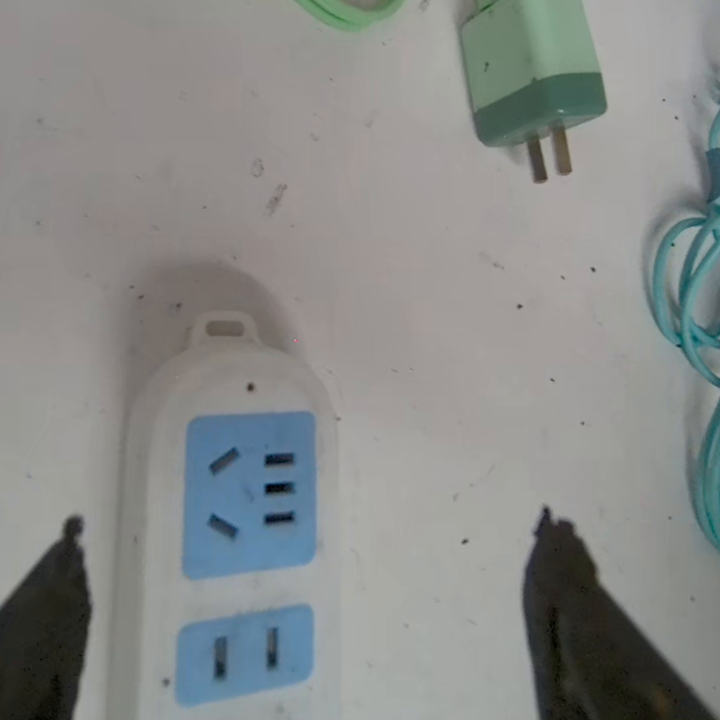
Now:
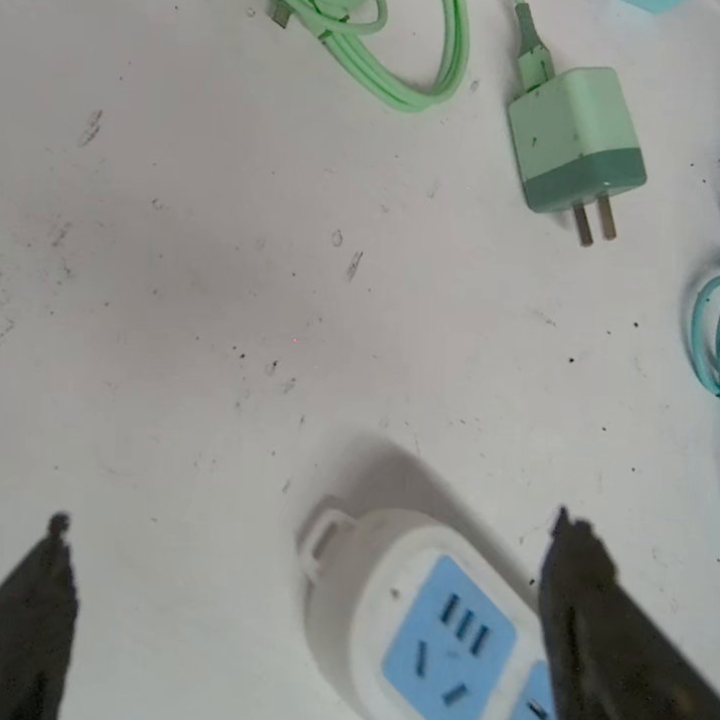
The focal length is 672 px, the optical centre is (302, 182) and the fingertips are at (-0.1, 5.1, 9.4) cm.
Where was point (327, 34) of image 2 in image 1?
out of view
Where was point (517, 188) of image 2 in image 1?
[467, 119]
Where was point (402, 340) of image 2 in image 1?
[329, 281]
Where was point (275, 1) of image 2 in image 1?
out of view
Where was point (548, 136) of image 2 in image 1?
[502, 61]
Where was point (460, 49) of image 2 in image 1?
out of view
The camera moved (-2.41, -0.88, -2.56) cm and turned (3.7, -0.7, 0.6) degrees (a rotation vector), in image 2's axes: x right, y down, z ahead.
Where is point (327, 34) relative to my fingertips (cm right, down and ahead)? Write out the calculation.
In image 1: out of view, so can't triangulate
Depth ≈ 24.4 cm
Right of the camera ≈ 0.9 cm
Down from the camera ≈ -5.0 cm
From the fingertips = (right, down, depth) - fingertips = (0.9, -5.0, 24.4) - (-0.1, 5.1, 9.4) = (1.0, -10.1, 15.0) cm
Between the fingers? no
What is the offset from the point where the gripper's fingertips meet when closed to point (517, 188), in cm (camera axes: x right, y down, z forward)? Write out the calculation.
In image 1: (467, 119)
Lens distortion: small
Without the rotation = (467, 119) rotated by (-3.7, 0.7, -0.6) degrees = (475, 161)
Shift in x = 475 - 517 = -42 px
Pixels from centre = 475 - 302 = 173 px
Depth = (focal length · move right - pixels from centre · move ahead) / shift = (672 · (-2.41) - 173 · (-2.56)) / (-42) = (-1619.52 - (-442.88)) / (-42) = -1176.64 / (-42) = 28.0 cm
Right of the camera = (x - centre x) · depth / focal length = (517 - 302) · 28.0 / 672 = 9.0 cm
Down from the camera = (y - centre y) · depth / focal length = (188 - 182) · 28.0 / 672 = 0.2 cm
From the fingertips = (right, down, depth) - fingertips = (9.0, 0.2, 28.0) - (-0.1, 5.1, 9.4) = (9.1, -4.9, 18.6) cm
Between the fingers? no
